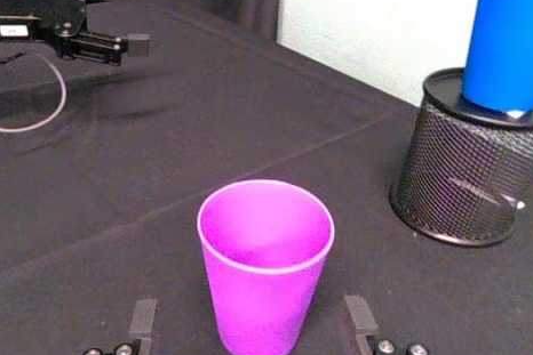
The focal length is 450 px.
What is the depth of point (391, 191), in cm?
36.2
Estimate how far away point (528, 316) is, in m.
0.27
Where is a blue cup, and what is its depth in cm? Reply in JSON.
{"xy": [530, 15], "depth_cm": 23.9}
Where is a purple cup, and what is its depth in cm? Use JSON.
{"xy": [265, 230], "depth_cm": 24.9}
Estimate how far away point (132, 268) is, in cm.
29.6
